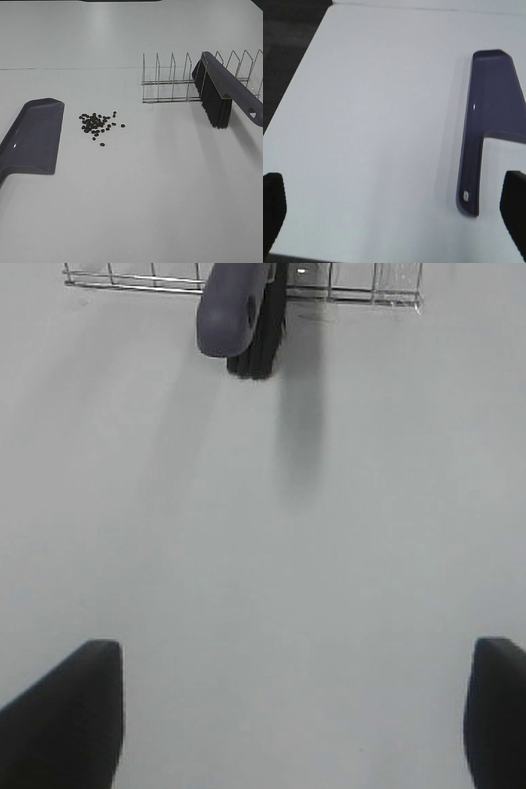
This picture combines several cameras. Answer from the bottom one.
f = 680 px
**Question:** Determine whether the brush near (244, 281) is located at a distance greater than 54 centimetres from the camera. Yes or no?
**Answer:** no

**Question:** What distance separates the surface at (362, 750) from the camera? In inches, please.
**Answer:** 13.4

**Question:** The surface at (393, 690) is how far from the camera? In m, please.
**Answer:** 0.358

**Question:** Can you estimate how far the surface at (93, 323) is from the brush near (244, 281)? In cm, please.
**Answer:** 24.2

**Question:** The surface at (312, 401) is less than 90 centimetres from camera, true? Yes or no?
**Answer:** yes

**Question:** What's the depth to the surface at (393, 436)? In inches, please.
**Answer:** 18.5

